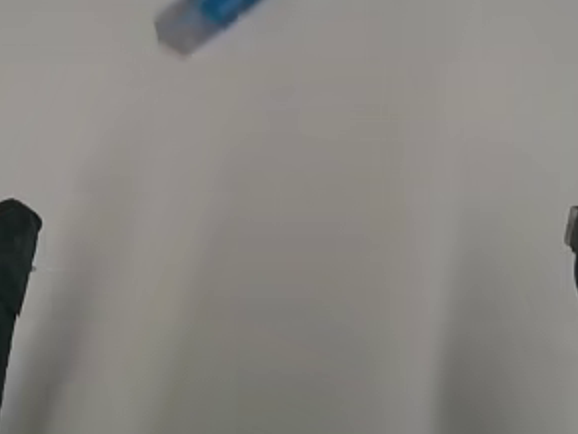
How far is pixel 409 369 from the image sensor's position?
155mm

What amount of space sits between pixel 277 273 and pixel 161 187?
3.3 centimetres

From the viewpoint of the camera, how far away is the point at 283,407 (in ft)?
0.500

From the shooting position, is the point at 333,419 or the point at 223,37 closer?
the point at 333,419

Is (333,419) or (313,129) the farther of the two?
(313,129)

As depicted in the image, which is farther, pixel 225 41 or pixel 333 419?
pixel 225 41

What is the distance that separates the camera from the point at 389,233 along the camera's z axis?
6.65 inches

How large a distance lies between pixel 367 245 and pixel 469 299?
0.91 inches

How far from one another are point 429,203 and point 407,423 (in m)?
0.047

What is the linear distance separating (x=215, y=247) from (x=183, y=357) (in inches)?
0.97

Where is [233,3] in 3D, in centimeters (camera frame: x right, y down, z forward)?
(-1.4, -5.4, 19.3)

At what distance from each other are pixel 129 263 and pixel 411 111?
0.073m

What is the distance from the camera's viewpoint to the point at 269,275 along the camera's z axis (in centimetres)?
16.5

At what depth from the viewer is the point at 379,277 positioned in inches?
6.47

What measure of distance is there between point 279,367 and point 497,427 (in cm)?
4.2

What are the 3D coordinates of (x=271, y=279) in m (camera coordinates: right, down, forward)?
(-0.004, 0.013, 0.165)

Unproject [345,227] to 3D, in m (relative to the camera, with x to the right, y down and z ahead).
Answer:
(0.012, 0.002, 0.170)

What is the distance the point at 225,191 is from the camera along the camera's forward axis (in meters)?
0.175

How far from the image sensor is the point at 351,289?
0.163m

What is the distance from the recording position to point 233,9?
0.194 meters

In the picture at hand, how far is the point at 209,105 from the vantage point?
0.185 metres
